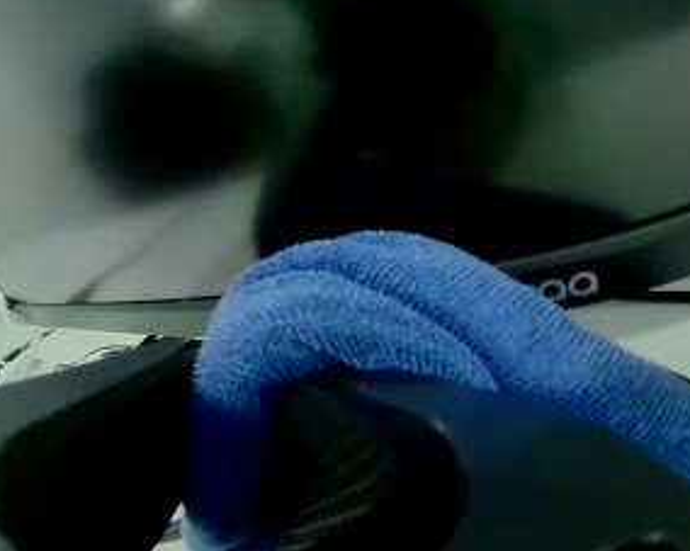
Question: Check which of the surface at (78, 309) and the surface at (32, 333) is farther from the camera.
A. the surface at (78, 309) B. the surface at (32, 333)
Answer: B

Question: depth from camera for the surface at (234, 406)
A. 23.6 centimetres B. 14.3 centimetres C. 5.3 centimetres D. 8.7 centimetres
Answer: D

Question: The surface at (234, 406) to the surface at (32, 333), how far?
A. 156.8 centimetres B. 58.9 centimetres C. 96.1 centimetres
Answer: B

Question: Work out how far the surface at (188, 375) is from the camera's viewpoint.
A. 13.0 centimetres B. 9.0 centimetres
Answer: B

